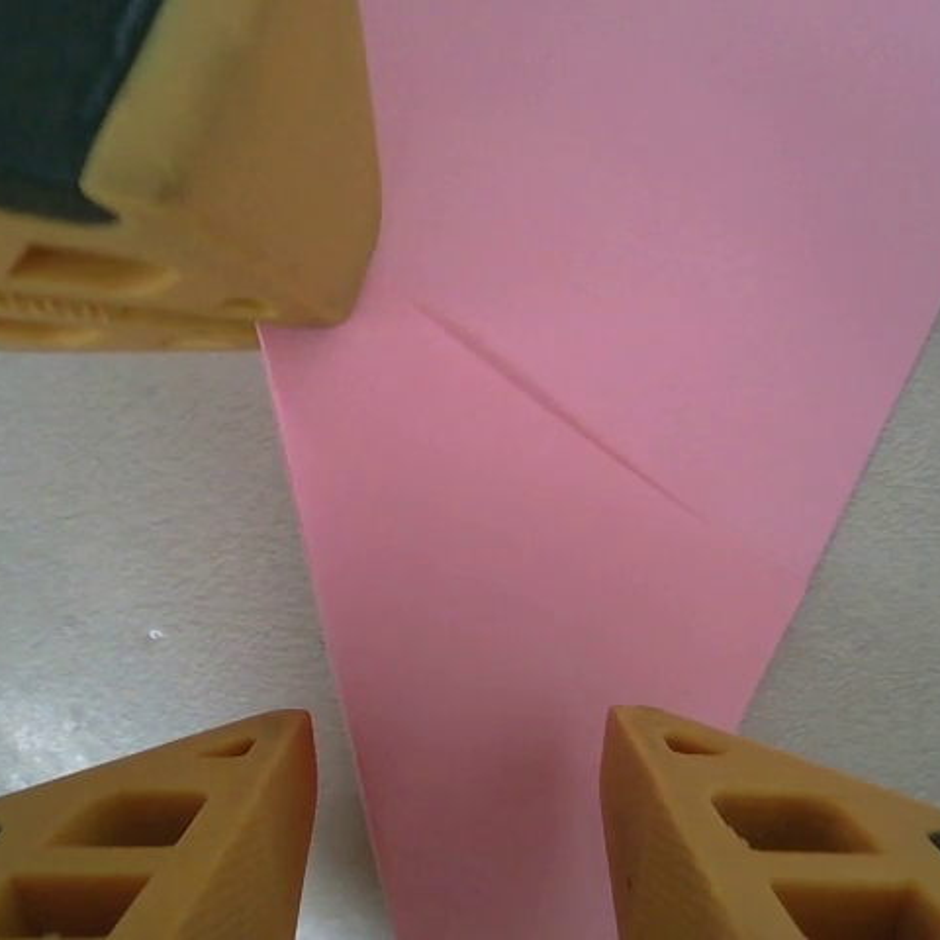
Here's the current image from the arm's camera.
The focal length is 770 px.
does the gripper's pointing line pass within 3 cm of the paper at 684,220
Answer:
No.
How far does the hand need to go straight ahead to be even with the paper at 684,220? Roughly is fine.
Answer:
Approximately 6 cm.
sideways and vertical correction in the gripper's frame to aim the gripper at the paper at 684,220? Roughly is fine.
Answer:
Right: 4 cm, up: 5 cm.
